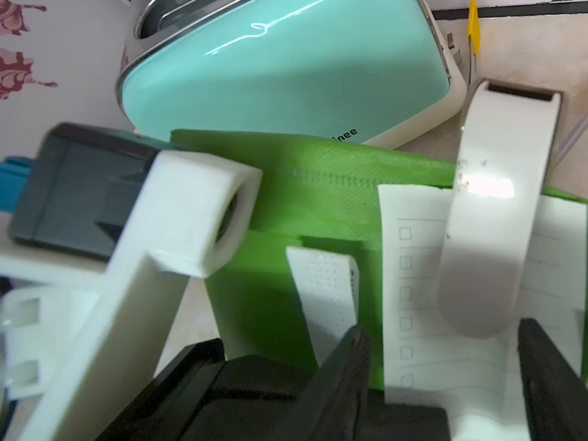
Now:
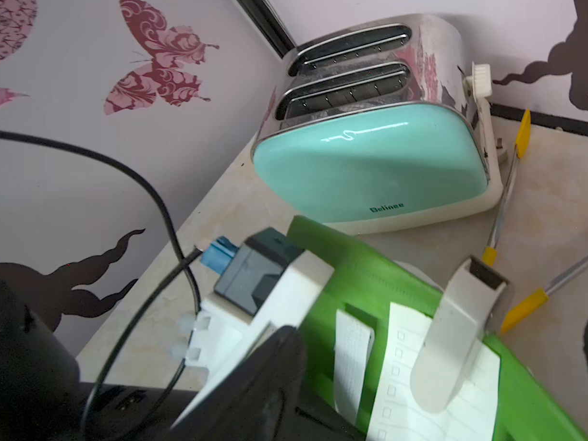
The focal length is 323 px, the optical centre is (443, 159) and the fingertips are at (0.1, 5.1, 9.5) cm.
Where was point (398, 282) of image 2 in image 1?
[373, 170]
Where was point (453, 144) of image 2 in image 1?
[404, 18]
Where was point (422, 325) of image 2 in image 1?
[436, 206]
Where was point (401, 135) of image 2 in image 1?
[330, 17]
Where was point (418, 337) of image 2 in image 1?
[434, 226]
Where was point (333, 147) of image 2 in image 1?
[237, 59]
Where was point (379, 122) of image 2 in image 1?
[294, 2]
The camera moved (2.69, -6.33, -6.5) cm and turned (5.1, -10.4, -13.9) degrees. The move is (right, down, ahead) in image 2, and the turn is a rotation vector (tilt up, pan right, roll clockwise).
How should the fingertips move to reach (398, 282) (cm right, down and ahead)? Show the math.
Same point in image 1: (373, 170)
Lens distortion: small
Corrected for the turn = (373, 170) rotated by (-5.1, 10.4, 13.9) degrees = (428, 188)
Disparity in y = 188 - 282 = -94 px
Pixels from centre = 188 - 159 = 29 px
Depth = (focal length * move down - pixels from centre * move ahead) / disparity = (323 * (-6.33) - 29 * (-6.5)) / (-94) = (-2044.59 - (-188.5)) / (-94) = -1856.09 / (-94) = 19.7 cm
Right of the camera ~ -2.8 cm
Down from the camera ~ 7.0 cm
From the fingertips = (right, down, depth) - fingertips = (-2.8, 7.0, 19.7) - (0.1, 5.1, 9.5) = (-2.9, 1.9, 10.2) cm
Between the fingers? no
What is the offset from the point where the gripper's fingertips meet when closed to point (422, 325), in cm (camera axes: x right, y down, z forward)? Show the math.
Same point in image 1: (436, 206)
Lens distortion: small, but non-square pixels can throw off triangulation
Depth by eye ~ 18.6 cm
Right of the camera ~ -1.3 cm
Down from the camera ~ 9.0 cm
From the fingertips = (right, down, depth) - fingertips = (-1.3, 9.0, 18.6) - (0.1, 5.1, 9.5) = (-1.4, 3.9, 9.1) cm
Between the fingers? no
